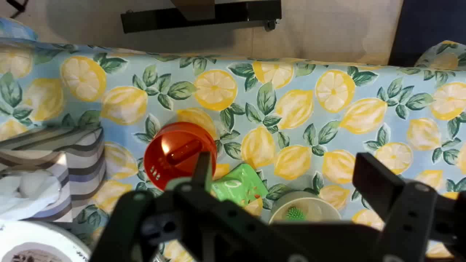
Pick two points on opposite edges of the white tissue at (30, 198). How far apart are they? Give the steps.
True size ≈ 6.0 cm
Opposite edges: (30, 172), (30, 217)
Size in pixels = 217 - 172 = 45 px
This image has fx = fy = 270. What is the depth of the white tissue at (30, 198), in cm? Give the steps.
Depth = focal length × true size / size in pixels = 270 × 6.0 / 45 = 36.0 cm
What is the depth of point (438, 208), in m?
0.11
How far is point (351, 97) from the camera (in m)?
0.51
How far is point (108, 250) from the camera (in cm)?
8.1
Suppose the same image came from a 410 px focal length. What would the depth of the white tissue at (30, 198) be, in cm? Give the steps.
Depth = focal length × true size / size in pixels = 410 × 6.0 / 45 = 54.7 cm
